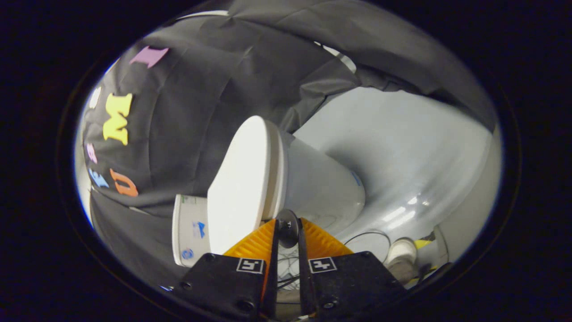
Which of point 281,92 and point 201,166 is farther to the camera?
point 201,166

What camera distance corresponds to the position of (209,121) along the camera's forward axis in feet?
2.46

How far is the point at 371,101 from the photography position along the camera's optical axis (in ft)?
1.80

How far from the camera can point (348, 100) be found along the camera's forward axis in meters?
0.66

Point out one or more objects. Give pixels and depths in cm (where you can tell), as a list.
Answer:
- black cloth wall (201,89): 58.5 cm
- small round knob (288,229)
- pale grey floor (402,147): 41.3 cm
- toilet lid (241,188)

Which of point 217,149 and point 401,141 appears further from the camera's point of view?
point 217,149

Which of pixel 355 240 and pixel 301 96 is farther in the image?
pixel 301 96

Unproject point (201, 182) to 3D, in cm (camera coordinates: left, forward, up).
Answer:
(74.6, 104.2, -18.7)

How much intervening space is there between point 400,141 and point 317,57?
2.149 feet

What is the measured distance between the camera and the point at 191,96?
580 millimetres

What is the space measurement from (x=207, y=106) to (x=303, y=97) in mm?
597

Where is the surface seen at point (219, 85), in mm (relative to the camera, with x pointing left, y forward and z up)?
(399, 622, 497)

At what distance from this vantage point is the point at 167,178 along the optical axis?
32.68 inches

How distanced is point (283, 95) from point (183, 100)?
61.6cm

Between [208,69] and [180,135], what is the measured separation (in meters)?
0.50

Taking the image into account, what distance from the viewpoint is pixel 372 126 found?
532 millimetres

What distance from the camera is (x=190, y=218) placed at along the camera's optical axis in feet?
1.37

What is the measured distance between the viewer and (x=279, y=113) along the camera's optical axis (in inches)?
36.29
